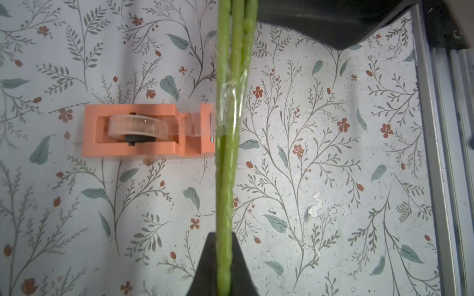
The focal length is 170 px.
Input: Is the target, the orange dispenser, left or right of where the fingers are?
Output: Left
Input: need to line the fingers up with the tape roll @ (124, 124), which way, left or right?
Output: Left
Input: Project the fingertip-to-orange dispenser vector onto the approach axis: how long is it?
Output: 0.076 m
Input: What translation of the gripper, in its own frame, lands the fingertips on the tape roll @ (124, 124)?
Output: 0.085 m left, then 0.040 m up, then 0.070 m forward
